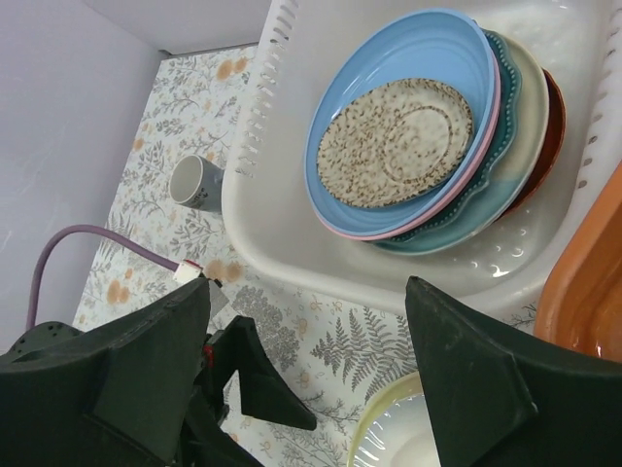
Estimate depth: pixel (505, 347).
around 8.1 cm
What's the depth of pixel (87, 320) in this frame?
around 74.2 cm
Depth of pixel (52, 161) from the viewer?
around 72.7 cm
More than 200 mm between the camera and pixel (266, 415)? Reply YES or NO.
YES
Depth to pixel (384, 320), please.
around 38.8 cm
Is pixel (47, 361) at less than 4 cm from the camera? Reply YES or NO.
NO
